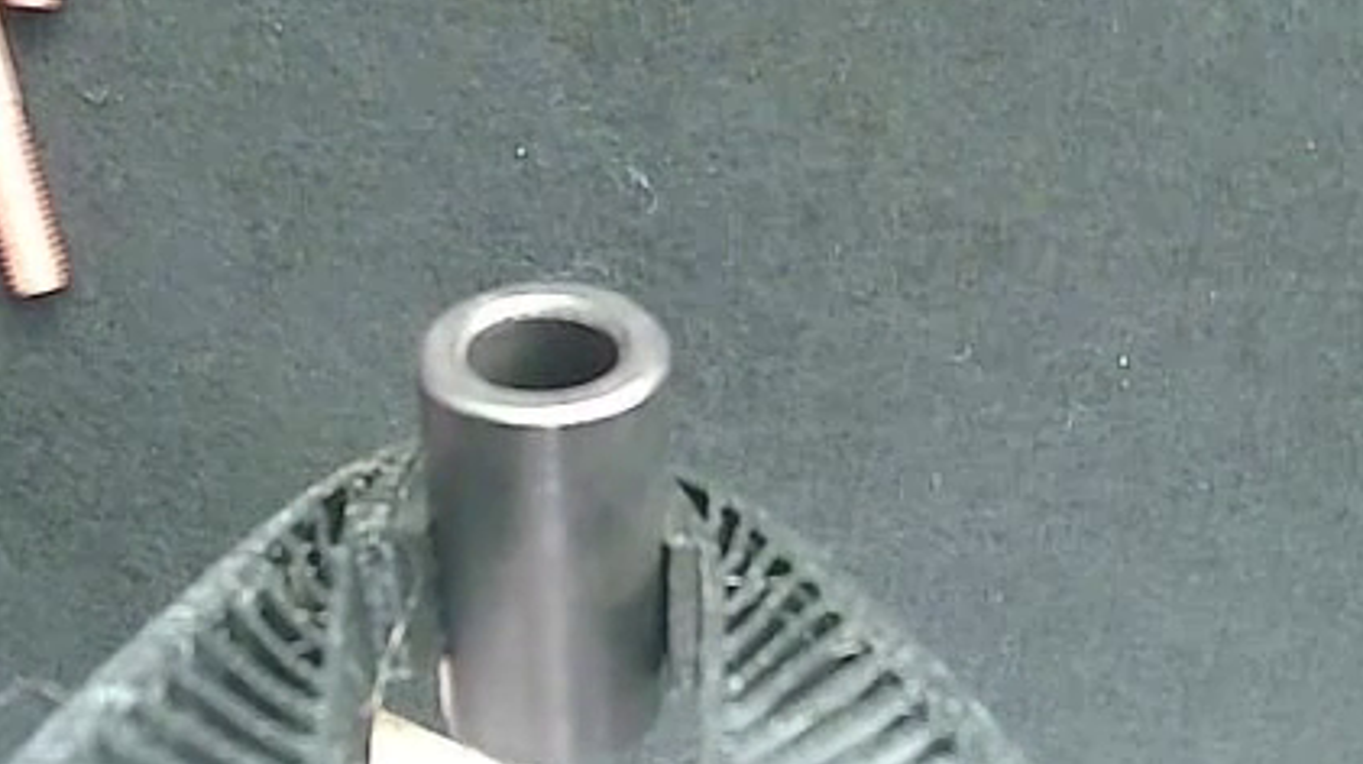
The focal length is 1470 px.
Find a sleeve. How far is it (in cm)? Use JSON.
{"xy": [539, 490], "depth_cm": 11.1}
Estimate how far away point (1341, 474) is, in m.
0.277
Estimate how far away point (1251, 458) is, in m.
0.274
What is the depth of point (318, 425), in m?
0.253
